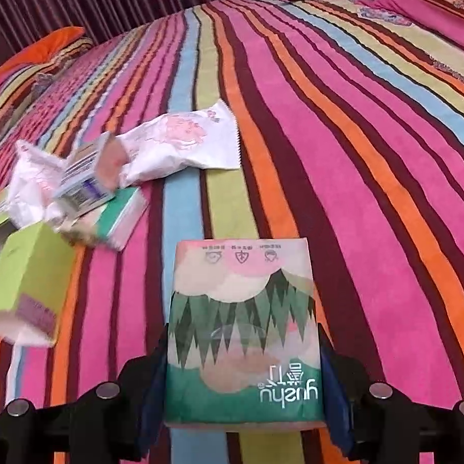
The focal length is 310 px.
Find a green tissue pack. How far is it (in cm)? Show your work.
Location: (243, 328)
Edge pixels: (167, 334), (319, 334)
Size in pixels = 319 - 167 = 152 px
Actual size: about 5.1 cm
Distance from the camera = focal length * actual size / size in pixels = 310 * 5.1 / 152 = 10.4 cm
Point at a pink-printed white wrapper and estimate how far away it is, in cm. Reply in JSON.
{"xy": [179, 145], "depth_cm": 25.2}
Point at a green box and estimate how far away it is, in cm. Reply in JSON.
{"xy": [29, 277], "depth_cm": 18.7}
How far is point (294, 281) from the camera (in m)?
0.110
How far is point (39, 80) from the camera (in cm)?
79.0
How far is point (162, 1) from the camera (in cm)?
195.0
